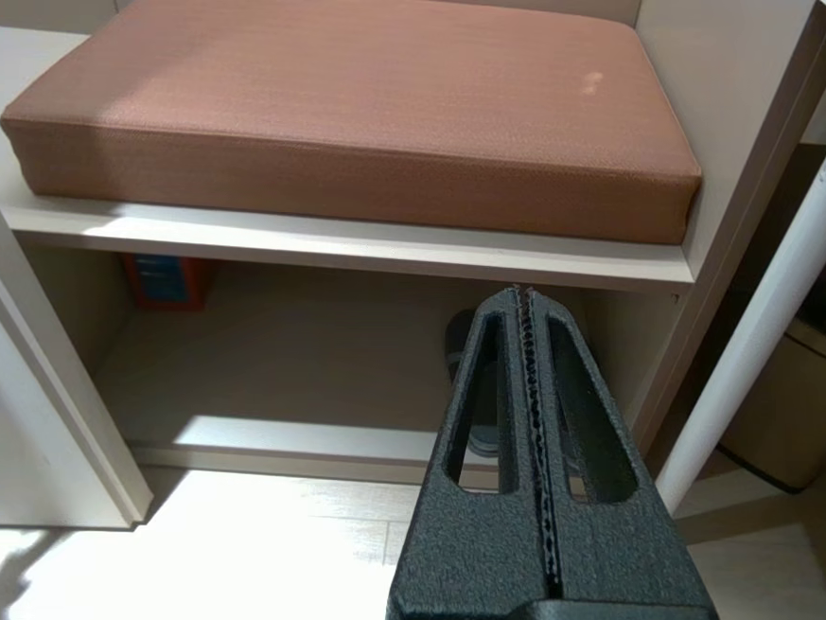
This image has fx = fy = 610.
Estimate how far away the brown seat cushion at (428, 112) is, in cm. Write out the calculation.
Physical size ~ 65.1 cm
Edge pixels: (35, 81), (682, 132)
Size in pixels = sqrt((682 - 35)**2 + (132 - 81)**2) = 649 px
Distance from the camera = focal length * physical size / size in pixels = 610 * 65.1 / 649 = 61.2 cm
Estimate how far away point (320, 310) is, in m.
1.03
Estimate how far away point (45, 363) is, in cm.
59.8
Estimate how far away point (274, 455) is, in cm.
85.6
